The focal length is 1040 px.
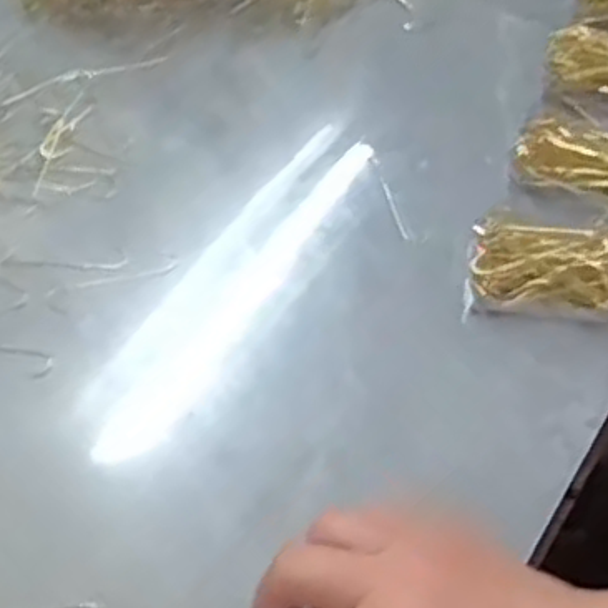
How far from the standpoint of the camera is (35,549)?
0.426 m

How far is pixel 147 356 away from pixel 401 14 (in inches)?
10.90

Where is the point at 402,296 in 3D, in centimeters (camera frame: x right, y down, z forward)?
(4.7, -0.4, 49.5)

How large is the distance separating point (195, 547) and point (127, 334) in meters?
0.111

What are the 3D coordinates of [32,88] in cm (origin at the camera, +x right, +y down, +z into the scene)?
(-14.9, -11.8, 58.2)

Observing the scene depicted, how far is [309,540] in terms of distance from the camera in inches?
14.73

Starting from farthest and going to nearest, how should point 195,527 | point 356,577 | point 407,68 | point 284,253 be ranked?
point 407,68 → point 284,253 → point 195,527 → point 356,577

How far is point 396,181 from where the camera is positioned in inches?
21.11

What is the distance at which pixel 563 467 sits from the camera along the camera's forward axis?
0.446m

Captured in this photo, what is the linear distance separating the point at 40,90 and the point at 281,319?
7.93 inches

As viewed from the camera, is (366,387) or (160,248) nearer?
(366,387)

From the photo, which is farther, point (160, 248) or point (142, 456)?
point (160, 248)

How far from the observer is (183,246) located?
0.520 metres

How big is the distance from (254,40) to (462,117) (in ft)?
0.448

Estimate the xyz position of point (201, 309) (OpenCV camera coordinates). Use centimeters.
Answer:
(-4.9, 0.3, 49.8)

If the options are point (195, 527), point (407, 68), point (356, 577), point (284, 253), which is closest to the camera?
point (356, 577)

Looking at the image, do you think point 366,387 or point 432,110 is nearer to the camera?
point 366,387

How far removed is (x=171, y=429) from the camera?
458mm

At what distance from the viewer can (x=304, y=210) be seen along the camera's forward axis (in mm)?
530

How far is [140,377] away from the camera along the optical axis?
0.475 meters

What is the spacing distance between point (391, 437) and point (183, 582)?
10.9 cm

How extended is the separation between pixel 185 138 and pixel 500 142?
16.8 centimetres

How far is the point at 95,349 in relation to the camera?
48.3 centimetres
